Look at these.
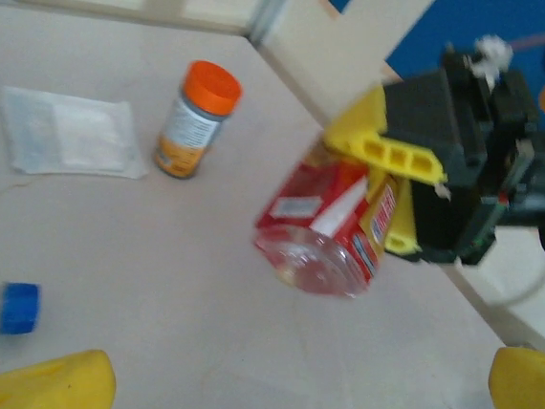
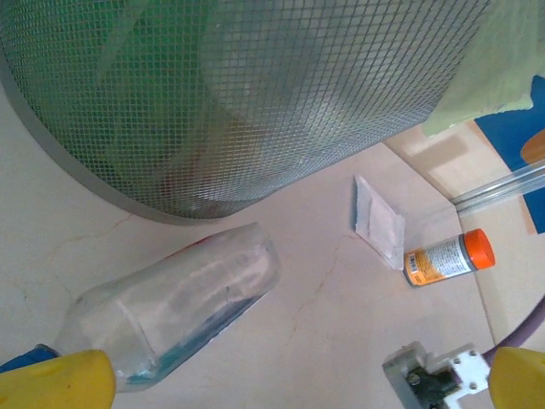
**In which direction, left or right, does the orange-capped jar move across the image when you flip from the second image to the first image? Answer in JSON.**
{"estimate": "left"}

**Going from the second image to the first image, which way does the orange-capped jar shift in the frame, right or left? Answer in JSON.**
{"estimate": "left"}

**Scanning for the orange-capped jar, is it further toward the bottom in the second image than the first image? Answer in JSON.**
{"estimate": "yes"}

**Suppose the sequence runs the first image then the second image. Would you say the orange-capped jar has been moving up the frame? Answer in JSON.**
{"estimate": "no"}

